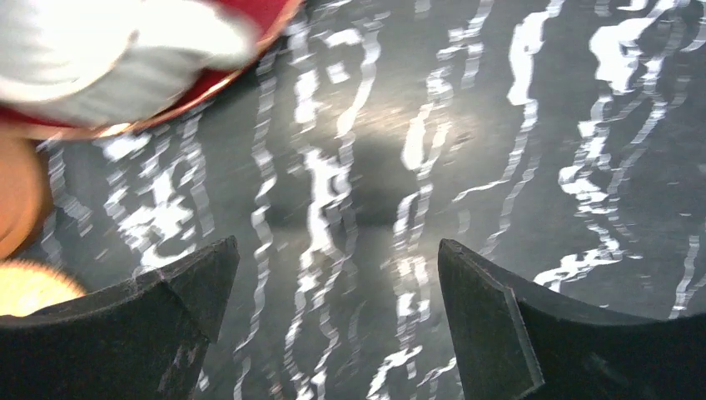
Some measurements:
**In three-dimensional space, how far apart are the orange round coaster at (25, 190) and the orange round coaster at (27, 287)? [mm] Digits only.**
67

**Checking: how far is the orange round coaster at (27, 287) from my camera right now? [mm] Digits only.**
236

